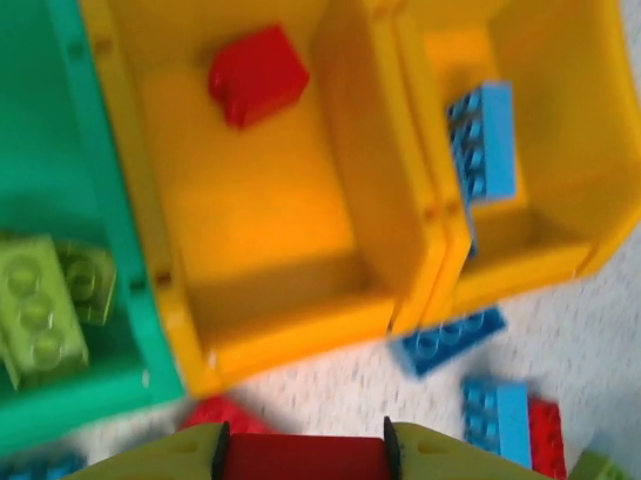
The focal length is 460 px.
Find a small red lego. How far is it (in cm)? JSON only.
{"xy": [260, 76], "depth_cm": 22.3}
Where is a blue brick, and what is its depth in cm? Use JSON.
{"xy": [494, 407], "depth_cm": 25.5}
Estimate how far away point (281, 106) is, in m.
0.24
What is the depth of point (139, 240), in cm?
16.8
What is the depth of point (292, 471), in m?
0.08
